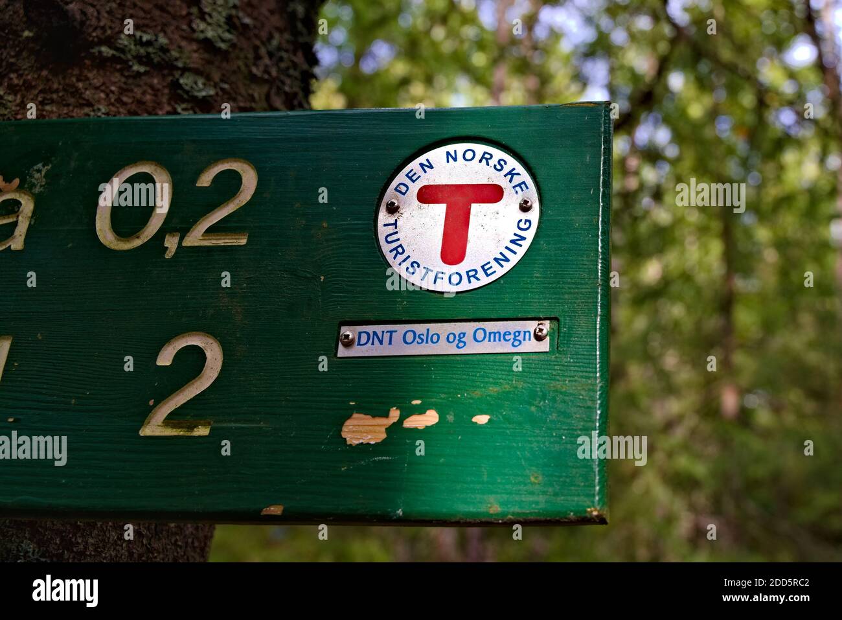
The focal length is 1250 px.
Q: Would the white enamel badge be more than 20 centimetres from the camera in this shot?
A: Yes
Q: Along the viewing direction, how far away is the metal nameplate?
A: The metal nameplate is at a depth of 42.3 centimetres.
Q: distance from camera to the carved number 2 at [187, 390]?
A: The camera is separated from the carved number 2 at [187, 390] by 43.2 centimetres.
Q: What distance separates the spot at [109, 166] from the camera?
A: From where the picture was taken, the spot at [109, 166] is about 45.7 centimetres away.
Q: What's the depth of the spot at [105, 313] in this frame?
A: Seen from the camera, the spot at [105, 313] lies at a depth of 44.5 centimetres.
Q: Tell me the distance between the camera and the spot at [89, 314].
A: Looking through the camera, the spot at [89, 314] is about 44.7 centimetres away.
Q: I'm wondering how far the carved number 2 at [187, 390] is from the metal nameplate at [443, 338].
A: The Euclidean distance from the metal nameplate at [443, 338] to the carved number 2 at [187, 390] measures 9.1 centimetres.
